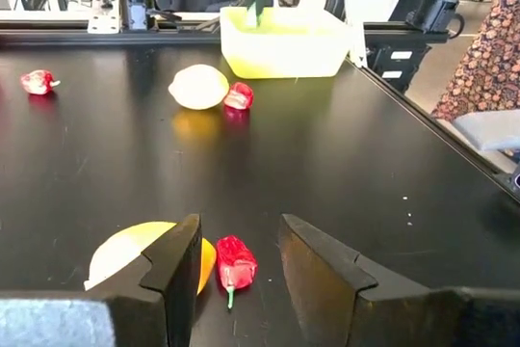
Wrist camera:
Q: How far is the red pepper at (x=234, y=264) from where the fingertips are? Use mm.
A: 110mm
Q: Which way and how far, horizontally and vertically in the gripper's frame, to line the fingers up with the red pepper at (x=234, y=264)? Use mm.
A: right: 2mm and down: 73mm
